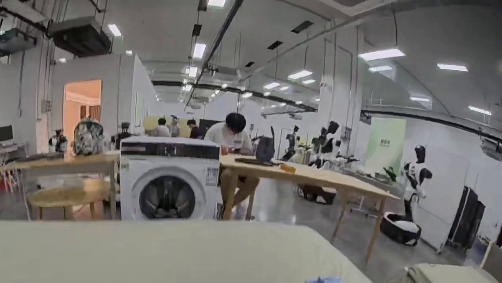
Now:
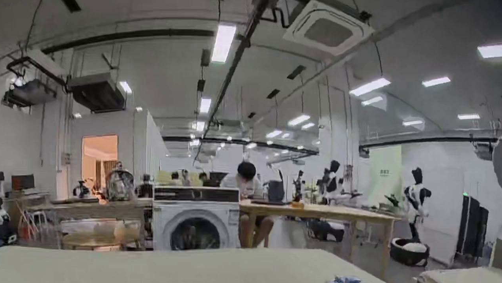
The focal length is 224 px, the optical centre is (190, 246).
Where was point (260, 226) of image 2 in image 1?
[245, 183]
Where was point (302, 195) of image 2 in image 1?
[295, 151]
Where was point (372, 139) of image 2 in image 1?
[376, 106]
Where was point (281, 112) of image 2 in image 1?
[281, 64]
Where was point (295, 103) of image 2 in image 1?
[298, 57]
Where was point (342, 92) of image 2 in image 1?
[350, 54]
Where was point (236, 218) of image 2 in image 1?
[215, 178]
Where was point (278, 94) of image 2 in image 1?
[280, 46]
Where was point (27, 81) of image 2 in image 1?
[4, 31]
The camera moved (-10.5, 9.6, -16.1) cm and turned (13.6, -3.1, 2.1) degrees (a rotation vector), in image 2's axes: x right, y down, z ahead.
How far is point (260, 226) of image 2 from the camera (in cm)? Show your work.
In image 1: (245, 183)
Lens distortion: small
With the camera's turn undone = (245, 183) rotated by (-13.6, 3.1, -2.1) degrees = (254, 235)
Parallax in y = 235 - 226 = 9 px, too small to triangulate
Estimated depth ~ 244.0 cm
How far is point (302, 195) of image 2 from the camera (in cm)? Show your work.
In image 1: (295, 151)
Lens distortion: too large to triangulate
Estimated depth ~ 621.8 cm
